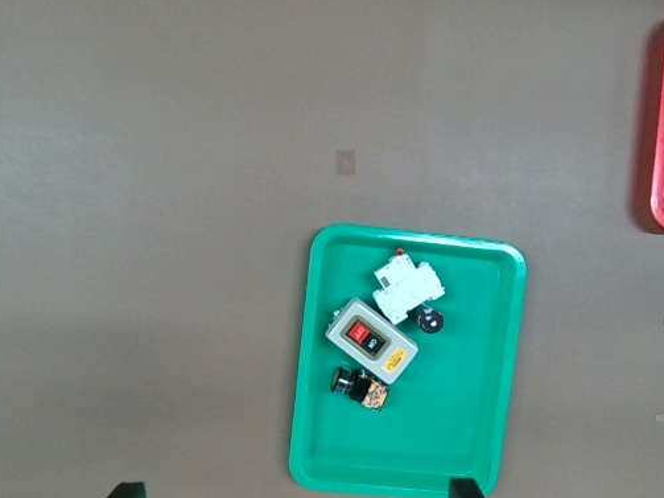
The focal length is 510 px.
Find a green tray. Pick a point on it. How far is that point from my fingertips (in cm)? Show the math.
Where the fingertips would meet: at (300, 489), depth ≈ 16.4 cm
Green tray: at (438, 429), depth ≈ 66.0 cm
Forward = object depth - fingertip depth = 66.0 - 16.4 = 49.6 cm
Right of the fingertips ≈ 14.7 cm
Down from the fingertips ≈ 11.0 cm
Distance = √(forward² + right² + down²) = √(49.6² + 14.7² + 11.0²) = 52.9 cm
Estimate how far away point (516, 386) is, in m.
0.66
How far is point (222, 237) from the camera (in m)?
0.63
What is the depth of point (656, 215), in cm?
62.5
